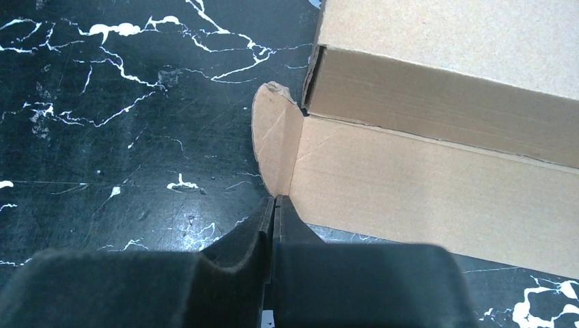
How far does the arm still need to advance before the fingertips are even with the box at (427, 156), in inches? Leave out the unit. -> 1.1
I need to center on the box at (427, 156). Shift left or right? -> right
